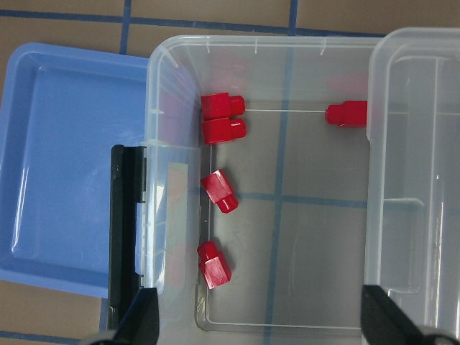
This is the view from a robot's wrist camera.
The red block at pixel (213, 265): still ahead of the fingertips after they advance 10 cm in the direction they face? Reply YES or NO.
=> YES
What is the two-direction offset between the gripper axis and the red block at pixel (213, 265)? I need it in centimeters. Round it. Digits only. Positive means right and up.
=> [-4, -10]
